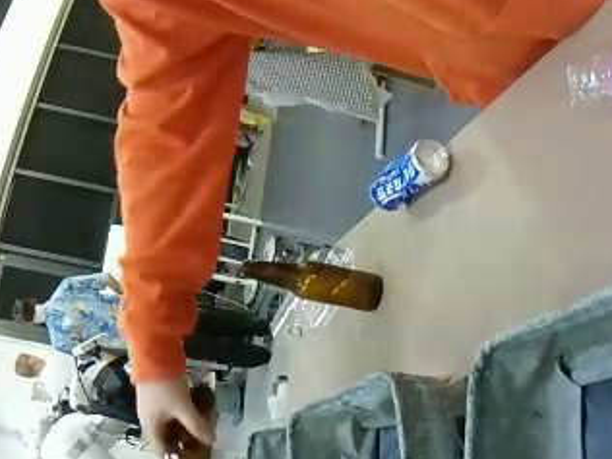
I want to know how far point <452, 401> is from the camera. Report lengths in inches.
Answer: ~23.6 inches
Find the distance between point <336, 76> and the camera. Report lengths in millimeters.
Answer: ~2799 millimeters
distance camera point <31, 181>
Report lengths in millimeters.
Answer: ~6298 millimeters
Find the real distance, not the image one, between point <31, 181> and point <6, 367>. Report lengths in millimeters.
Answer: ~1762 millimeters
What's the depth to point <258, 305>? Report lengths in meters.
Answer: ~5.378 meters
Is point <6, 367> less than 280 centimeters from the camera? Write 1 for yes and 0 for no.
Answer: 0
